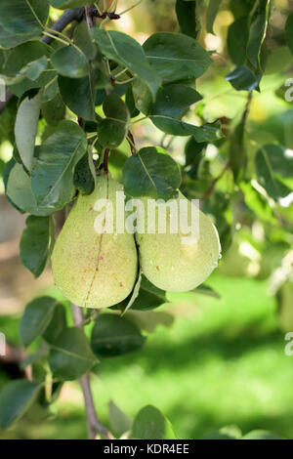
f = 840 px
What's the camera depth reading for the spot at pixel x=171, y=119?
approximately 710 millimeters

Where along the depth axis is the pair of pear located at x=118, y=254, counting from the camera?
approximately 710 millimeters

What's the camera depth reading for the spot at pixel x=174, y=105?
approximately 717 millimeters

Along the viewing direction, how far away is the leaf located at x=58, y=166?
approximately 677 millimeters

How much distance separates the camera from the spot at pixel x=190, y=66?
approximately 709 millimeters

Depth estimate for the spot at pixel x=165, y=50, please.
approximately 703 millimeters

